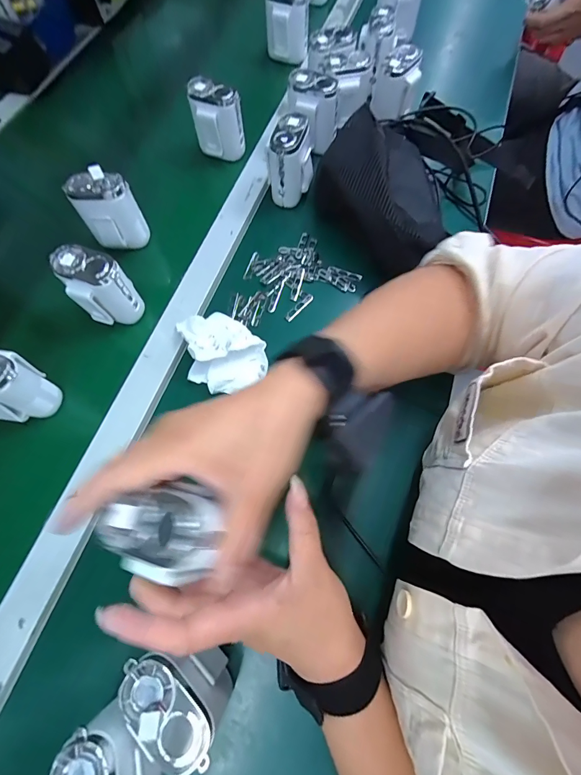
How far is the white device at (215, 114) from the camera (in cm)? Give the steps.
Opposite edges: (209, 78), (220, 159)
Actual span ≈ 11.3 cm
Apparent span = √((220 - 209)² + (159 - 78)²) = 82 px
Focal length ≈ 360 px
Distance from the camera = focal length × actual span / apparent span = 360 × 11.3 / 82 = 49.6 cm
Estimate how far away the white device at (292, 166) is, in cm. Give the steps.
Opposite edges: (285, 113), (293, 208)
Actual span ≈ 12.2 cm
Apparent span = √((293 - 285)² + (208 - 113)²) = 95 px
Distance from the camera = focal length × actual span / apparent span = 360 × 12.2 / 95 = 46.2 cm
